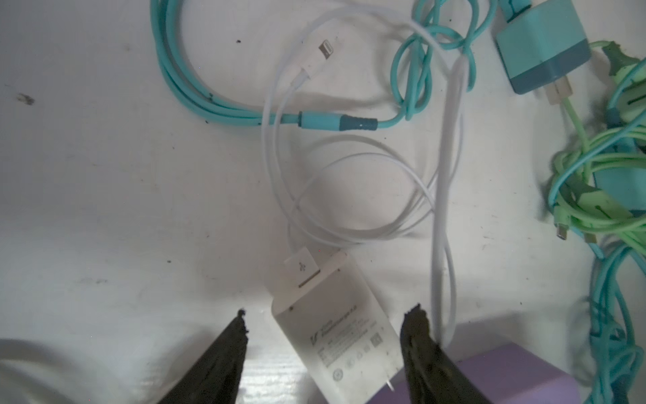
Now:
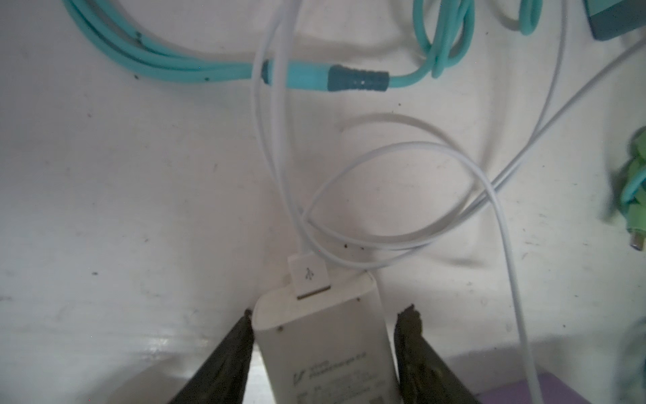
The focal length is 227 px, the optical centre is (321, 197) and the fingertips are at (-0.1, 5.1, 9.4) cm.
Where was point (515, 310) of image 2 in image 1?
[481, 290]
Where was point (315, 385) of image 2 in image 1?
[328, 340]
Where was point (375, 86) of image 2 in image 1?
[369, 127]
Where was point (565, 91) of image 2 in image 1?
[498, 128]
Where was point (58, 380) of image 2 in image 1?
[135, 348]
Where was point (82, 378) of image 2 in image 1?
[154, 345]
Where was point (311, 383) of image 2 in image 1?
[324, 340]
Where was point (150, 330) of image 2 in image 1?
[206, 305]
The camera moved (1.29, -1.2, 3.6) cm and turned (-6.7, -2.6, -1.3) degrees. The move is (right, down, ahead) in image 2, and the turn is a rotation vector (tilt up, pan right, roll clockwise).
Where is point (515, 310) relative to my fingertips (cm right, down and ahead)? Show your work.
In image 1: (481, 290)
Lens distortion: small
With the camera's turn undone = (481, 290) rotated by (6.7, 2.6, 1.3) degrees = (488, 266)
Disparity in y = 266 - 310 = -44 px
Pixels from centre = 266 - 197 = 69 px
Depth = (focal length · move down - pixels from centre · move ahead) / disparity = (227 · (-1.2) - 69 · 3.6) / (-44) = (-272.4 - 248.4) / (-44) = -520.8 / (-44) = 11.8 cm
Right of the camera ≈ 10.1 cm
Down from the camera ≈ 5.5 cm
Offset = (right, down, depth) - fingertips = (10.1, 5.5, 11.8) - (-0.1, 5.1, 9.4) = (10.2, 0.4, 2.4) cm
Between the fingers? no
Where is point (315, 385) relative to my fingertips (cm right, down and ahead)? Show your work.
In image 1: (328, 340)
Lens distortion: small
With the camera's turn undone = (328, 340) rotated by (6.7, 2.6, 1.3) degrees = (335, 306)
Disparity in y = 306 - 385 = -79 px
Pixels from centre = 306 - 197 = 109 px
Depth = (focal length · move down - pixels from centre · move ahead) / disparity = (227 · (-1.2) - 109 · 3.6) / (-79) = (-272.4 - 392.4) / (-79) = -664.8 / (-79) = 8.4 cm
Right of the camera ≈ -0.2 cm
Down from the camera ≈ 6.5 cm
Offset = (right, down, depth) - fingertips = (-0.2, 6.5, 8.4) - (-0.1, 5.1, 9.4) = (-0.1, 1.4, -1.0) cm
Between the fingers? yes
